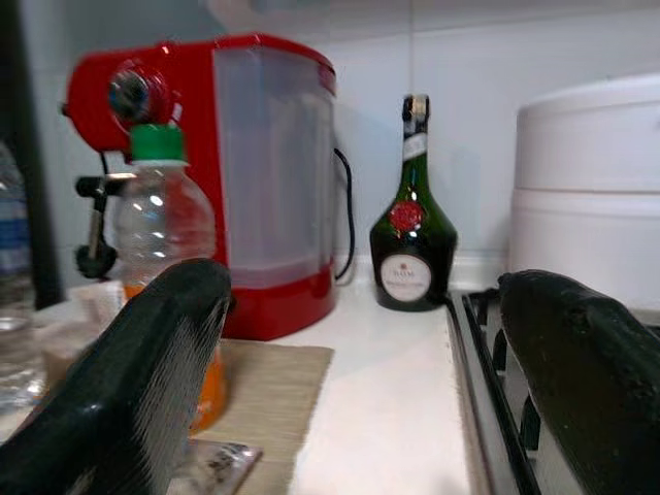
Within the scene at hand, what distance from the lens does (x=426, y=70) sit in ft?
1.74

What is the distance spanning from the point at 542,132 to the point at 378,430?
0.26 metres

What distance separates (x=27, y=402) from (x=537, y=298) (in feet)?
1.04

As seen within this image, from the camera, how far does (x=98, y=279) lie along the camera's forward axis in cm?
47.5

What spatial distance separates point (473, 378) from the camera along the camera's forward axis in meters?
0.29

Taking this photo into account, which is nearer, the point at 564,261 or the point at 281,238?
the point at 564,261

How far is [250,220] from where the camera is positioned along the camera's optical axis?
37.6cm

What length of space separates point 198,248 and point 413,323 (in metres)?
0.26

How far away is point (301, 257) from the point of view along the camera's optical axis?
0.41 meters

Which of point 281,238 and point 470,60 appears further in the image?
point 470,60

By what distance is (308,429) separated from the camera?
0.844 ft

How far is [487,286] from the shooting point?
1.730ft

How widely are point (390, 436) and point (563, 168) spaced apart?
22.9 centimetres

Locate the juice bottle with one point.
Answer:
[166, 259]

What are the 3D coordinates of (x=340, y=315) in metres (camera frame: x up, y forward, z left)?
(-0.079, 0.460, -0.013)

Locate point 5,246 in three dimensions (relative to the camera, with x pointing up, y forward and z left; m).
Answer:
(-0.002, 0.256, 0.199)

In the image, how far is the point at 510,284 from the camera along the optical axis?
98 millimetres
